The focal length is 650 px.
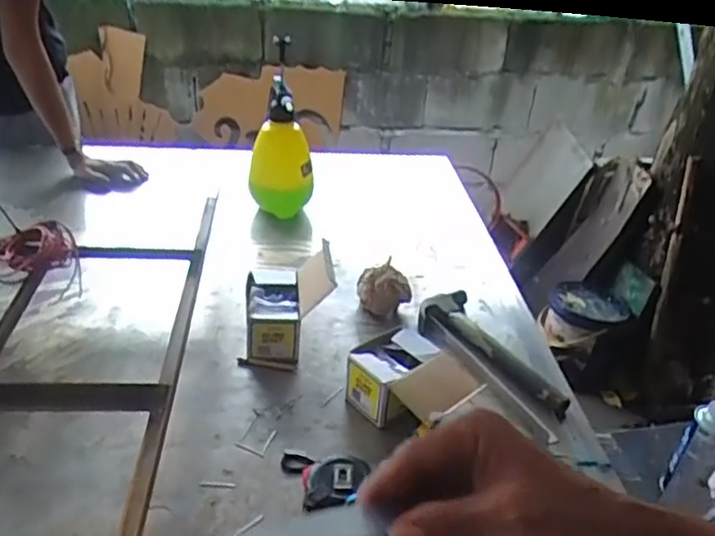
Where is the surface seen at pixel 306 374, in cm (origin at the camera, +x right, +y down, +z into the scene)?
(-7.6, 15.9, 97.4)

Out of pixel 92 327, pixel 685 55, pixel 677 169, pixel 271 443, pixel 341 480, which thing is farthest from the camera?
pixel 685 55

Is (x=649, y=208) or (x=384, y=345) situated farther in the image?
(x=649, y=208)

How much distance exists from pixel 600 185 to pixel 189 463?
6.169 feet

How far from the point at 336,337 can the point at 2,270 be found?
50.7 centimetres

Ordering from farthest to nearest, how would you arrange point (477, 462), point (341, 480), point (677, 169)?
point (677, 169) → point (341, 480) → point (477, 462)

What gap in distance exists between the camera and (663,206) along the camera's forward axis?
202.6cm

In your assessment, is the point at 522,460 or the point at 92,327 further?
the point at 92,327

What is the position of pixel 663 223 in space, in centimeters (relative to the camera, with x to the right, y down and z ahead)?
(93.9, -13.7, 200.7)

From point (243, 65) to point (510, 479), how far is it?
1.964m

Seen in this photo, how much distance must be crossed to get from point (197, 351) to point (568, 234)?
176.3 centimetres

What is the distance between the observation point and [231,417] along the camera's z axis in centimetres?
88.9

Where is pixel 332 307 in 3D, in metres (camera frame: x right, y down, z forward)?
(-0.043, 0.068, 1.128)

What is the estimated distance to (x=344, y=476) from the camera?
2.514ft

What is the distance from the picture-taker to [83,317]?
1.028m

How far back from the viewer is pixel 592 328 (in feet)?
6.309

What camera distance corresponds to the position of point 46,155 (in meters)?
1.482

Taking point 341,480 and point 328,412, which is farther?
point 328,412

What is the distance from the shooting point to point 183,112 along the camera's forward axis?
7.128 feet

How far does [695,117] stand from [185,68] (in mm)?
1616

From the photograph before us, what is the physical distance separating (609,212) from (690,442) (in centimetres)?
136.2

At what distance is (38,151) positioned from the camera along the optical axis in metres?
1.491

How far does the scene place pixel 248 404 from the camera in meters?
0.910
